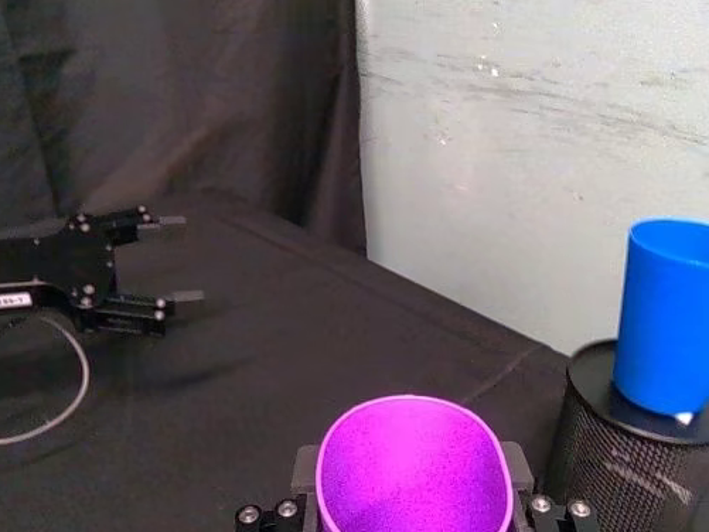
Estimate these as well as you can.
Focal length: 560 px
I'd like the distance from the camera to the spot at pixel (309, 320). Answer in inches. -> 20.6 inches
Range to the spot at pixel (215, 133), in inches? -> 33.8 inches
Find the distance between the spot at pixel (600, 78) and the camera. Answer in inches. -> 25.8 inches
